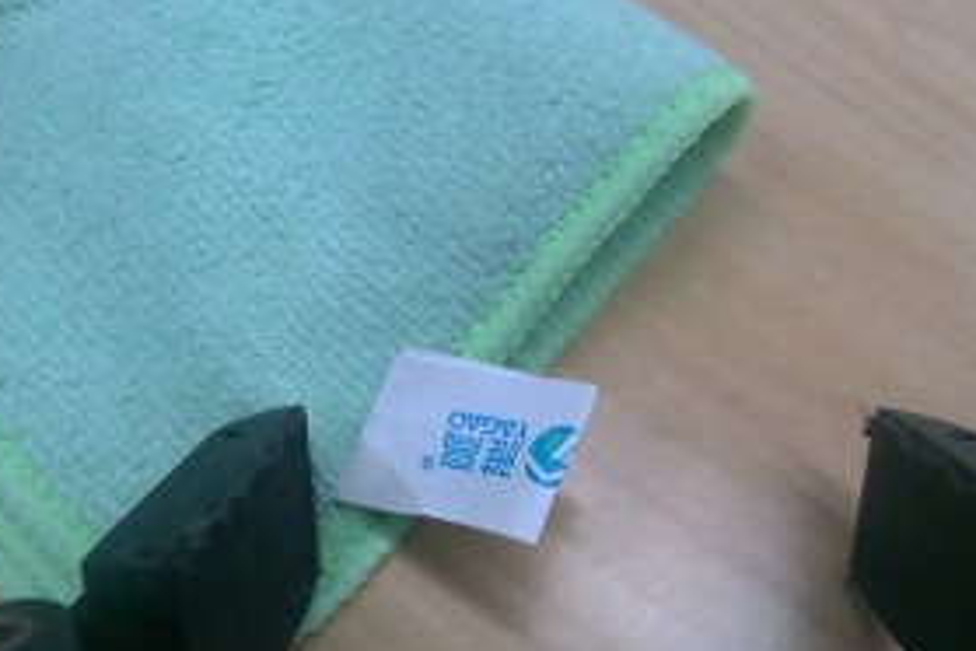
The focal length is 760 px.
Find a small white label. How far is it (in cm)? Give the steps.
Position in the image: (474, 432)
Endpoints: (449, 520), (482, 367)
Span in pixels = √((482 − 449)² + (520 − 367)²) = 157 px
Physical span ≈ 1.8 cm
Depth = focal length × physical span ÷ span in pixels = 760 × 1.8 ÷ 157 = 8.7 cm
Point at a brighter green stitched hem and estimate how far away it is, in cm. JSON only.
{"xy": [8, 523], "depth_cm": 10.6}
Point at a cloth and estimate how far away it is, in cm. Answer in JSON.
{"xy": [208, 194], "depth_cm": 12.1}
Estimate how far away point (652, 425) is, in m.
0.11
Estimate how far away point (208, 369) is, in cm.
11.4
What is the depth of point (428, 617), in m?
0.10
